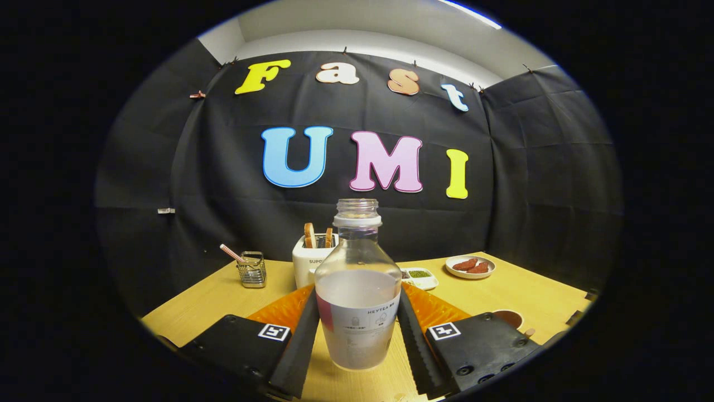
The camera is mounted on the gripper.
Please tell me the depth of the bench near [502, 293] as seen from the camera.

The camera is 36.4 cm from the bench near [502, 293].

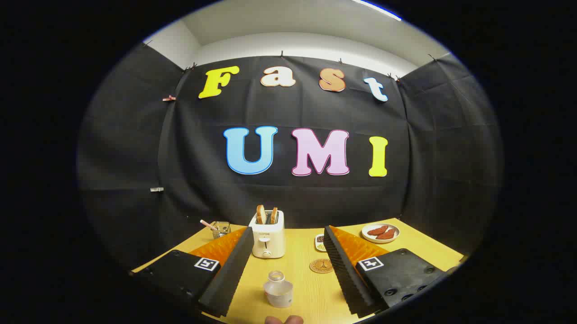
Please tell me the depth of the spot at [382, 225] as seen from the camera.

The camera is 65.4 cm from the spot at [382, 225].

